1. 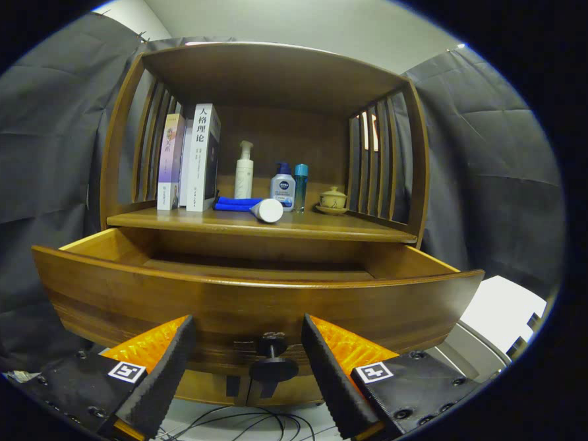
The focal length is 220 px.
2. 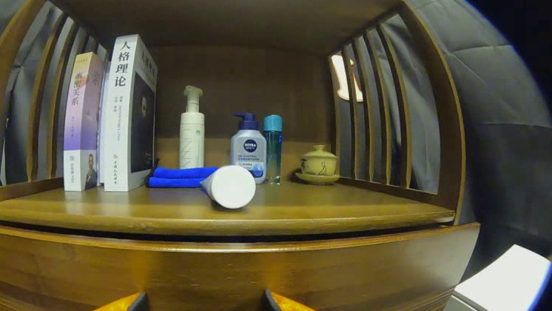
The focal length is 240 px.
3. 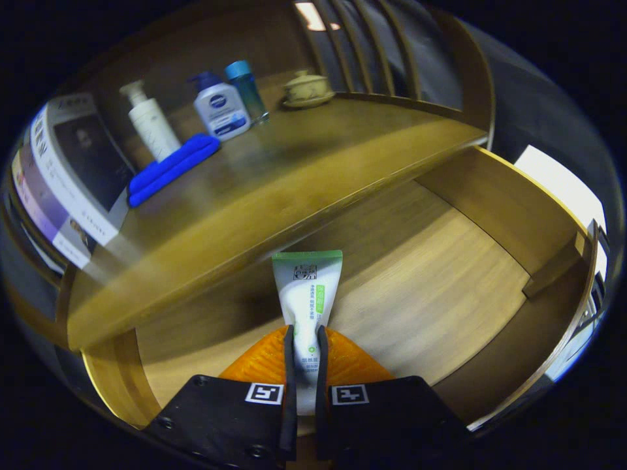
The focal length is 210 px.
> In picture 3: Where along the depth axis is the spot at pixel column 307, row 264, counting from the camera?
6.0 inches
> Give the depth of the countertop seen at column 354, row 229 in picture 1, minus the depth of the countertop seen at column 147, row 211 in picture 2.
7.7 inches
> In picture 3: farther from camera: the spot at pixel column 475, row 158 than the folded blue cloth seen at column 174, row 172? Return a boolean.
False
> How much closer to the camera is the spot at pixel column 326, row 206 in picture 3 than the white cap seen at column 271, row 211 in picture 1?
7.9 inches
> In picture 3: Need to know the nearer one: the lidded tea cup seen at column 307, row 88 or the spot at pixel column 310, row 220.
The spot at pixel column 310, row 220
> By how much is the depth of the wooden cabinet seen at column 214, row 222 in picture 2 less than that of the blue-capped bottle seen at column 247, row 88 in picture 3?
2.5 inches
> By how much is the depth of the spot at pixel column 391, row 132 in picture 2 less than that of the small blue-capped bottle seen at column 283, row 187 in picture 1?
5.3 inches
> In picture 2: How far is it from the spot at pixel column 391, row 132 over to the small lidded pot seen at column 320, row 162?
5.8 inches
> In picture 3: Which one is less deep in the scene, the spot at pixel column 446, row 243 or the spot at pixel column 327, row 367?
The spot at pixel column 327, row 367
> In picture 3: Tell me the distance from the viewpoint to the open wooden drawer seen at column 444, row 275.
7.0 inches
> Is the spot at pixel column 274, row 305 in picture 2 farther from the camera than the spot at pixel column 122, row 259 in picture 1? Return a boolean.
False
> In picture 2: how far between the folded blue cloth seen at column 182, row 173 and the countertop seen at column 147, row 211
6.3 inches
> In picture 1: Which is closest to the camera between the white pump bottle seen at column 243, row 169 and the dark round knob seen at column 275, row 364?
The dark round knob
